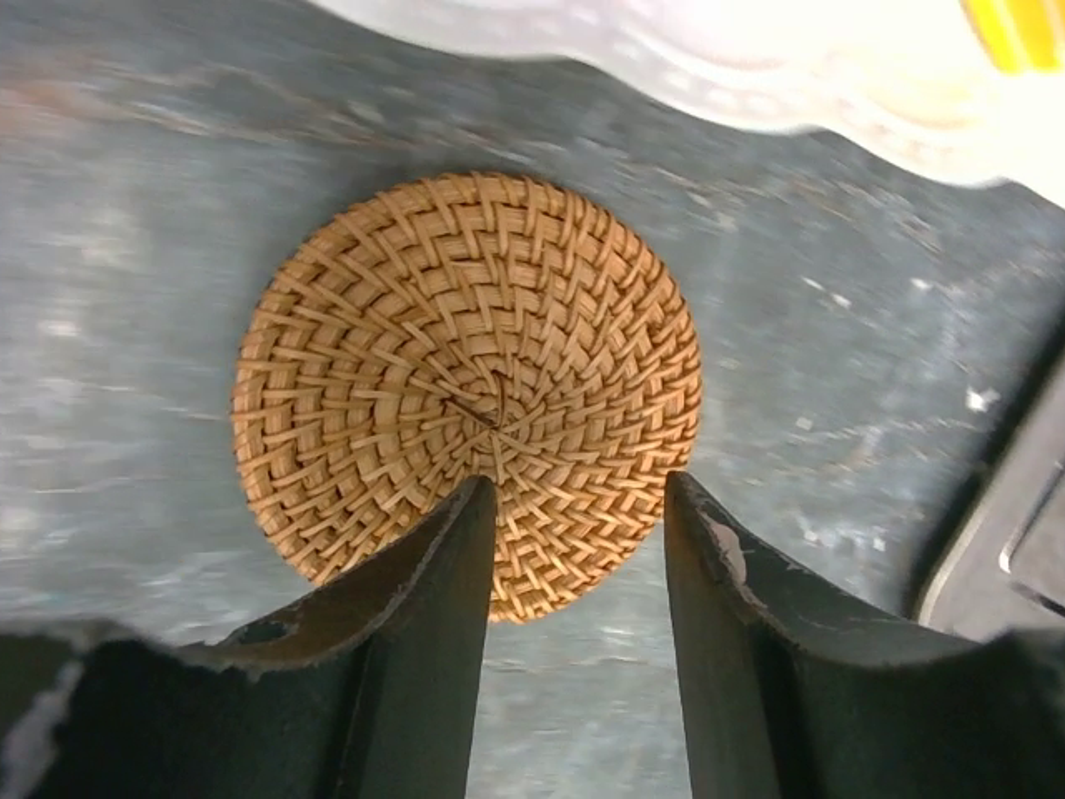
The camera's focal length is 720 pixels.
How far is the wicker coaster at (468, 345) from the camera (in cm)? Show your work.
Real size: about 9.7 cm
Opposite edges: (244, 344), (693, 437)
Size in pixels = sqrt((693 - 244)^2 + (437 - 344)^2) = 459 px
Distance from the camera = focal length * real size / size in pixels = 720 * 9.7 / 459 = 15.2 cm
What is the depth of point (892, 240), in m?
0.182
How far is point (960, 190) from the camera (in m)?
0.186
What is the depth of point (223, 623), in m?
0.146
